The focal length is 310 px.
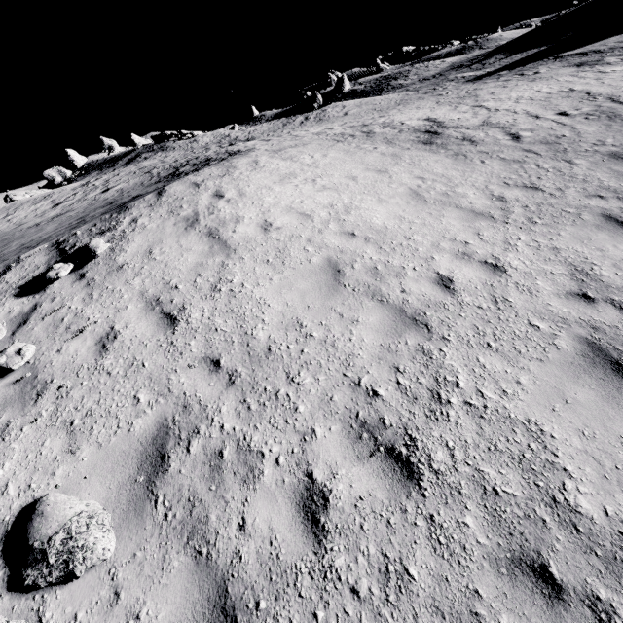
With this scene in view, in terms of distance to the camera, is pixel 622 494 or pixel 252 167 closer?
pixel 622 494

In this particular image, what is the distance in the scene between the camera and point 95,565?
305 cm

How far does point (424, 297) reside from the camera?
530 centimetres

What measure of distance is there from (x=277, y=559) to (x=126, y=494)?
188 cm

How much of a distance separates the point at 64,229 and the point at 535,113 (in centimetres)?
1909

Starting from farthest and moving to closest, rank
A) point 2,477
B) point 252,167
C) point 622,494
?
point 252,167, point 2,477, point 622,494

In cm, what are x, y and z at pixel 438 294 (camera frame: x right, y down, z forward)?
(217, -29, 533)

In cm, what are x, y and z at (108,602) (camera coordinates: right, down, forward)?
(-189, 271, 290)

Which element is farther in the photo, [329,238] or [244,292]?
[329,238]

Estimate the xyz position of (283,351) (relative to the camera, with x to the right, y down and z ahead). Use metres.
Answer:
(-0.42, 0.61, 4.71)

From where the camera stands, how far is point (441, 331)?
15.5 ft

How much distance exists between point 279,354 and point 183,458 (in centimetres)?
180

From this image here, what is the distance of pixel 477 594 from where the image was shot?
2688 millimetres

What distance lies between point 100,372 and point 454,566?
5.11 meters

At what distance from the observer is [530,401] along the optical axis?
150 inches

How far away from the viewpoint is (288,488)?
11.2 feet

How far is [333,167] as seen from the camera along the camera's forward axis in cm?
1105

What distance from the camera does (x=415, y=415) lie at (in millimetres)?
3824

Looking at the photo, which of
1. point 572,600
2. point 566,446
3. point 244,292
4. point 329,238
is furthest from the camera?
point 329,238

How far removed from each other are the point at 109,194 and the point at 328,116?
21.9m

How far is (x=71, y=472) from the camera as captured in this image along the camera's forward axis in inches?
147

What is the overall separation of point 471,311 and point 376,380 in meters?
2.06
